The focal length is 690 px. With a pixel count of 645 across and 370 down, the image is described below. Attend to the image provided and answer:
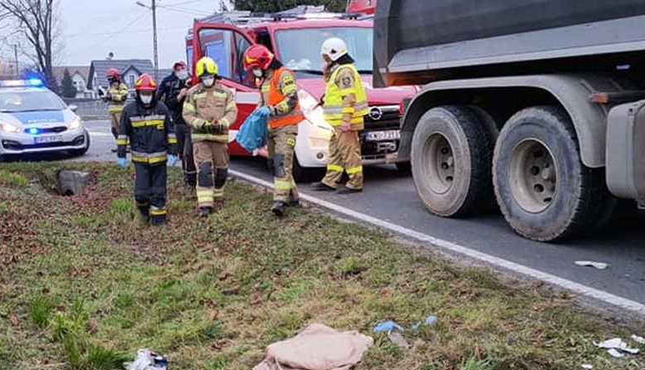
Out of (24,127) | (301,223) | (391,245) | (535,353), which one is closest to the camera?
(535,353)

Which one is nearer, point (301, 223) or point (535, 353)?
point (535, 353)

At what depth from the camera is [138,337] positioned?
4075mm

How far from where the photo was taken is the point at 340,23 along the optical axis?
9.65 metres

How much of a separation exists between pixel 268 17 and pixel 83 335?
764cm

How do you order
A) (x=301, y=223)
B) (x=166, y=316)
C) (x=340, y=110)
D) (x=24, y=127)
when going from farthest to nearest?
(x=24, y=127) > (x=340, y=110) > (x=301, y=223) > (x=166, y=316)

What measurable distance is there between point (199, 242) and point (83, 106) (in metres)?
37.3

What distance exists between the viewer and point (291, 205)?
279 inches

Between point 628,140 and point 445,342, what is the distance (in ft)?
6.87

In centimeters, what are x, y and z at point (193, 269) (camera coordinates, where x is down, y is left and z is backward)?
(69, 105, -556)

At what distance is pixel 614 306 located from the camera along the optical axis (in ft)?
13.0

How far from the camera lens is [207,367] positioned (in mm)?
3506

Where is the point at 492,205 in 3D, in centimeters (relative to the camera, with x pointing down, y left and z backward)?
(19, -163, -674)

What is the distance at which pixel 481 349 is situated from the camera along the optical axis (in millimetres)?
3327

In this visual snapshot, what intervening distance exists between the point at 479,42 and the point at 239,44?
15.4 ft

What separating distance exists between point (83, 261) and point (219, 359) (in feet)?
8.76

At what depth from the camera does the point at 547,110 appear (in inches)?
210

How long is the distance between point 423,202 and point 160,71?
43.8 metres

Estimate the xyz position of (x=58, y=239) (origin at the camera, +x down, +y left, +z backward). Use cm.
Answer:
(52, 252, -647)

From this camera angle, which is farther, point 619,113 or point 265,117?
point 265,117

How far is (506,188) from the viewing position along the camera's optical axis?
573 centimetres

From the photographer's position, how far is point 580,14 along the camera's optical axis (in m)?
4.88

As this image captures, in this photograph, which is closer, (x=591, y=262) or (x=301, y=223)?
(x=591, y=262)
